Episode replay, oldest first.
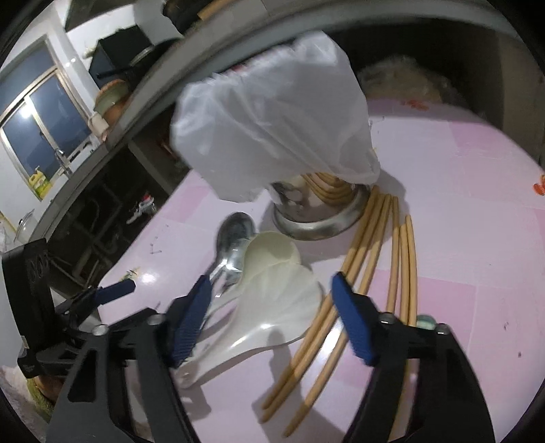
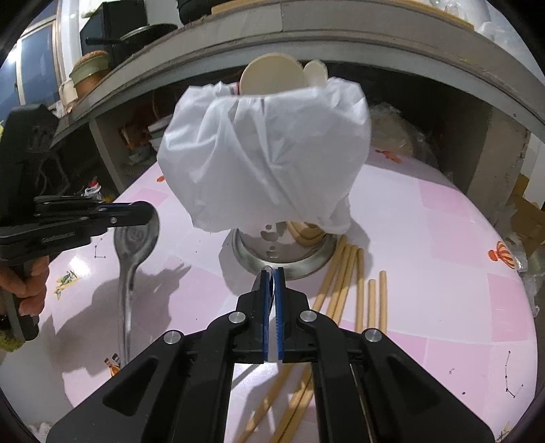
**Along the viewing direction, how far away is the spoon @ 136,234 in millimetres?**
Approximately 167 mm.

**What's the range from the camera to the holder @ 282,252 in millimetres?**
Around 192 mm.

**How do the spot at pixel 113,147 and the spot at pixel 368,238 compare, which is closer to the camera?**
the spot at pixel 368,238

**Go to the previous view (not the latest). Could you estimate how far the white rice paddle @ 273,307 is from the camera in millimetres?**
Close to 174 mm.

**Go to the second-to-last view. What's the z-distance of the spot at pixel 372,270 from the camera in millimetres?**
It's about 155 mm away.

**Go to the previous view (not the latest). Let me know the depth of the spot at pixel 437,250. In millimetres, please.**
Looks like 136 mm.

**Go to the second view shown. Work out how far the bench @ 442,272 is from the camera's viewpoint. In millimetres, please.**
177 mm, roughly.

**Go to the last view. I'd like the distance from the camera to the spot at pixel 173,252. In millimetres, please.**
Close to 243 mm.

